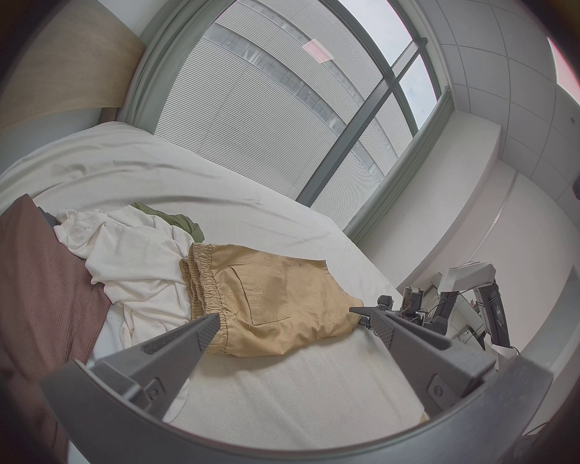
Operator: How far does the camera sit from point (411, 258)?
Robot: 163.2 cm.
Operator: How far does the camera sit from point (338, 370)?
Robot: 25.6 cm.
Operator: How far does the camera sit from point (300, 166)?
Robot: 136.9 cm.
Operator: How far does the camera sit from point (265, 182)?
Robot: 131.8 cm.
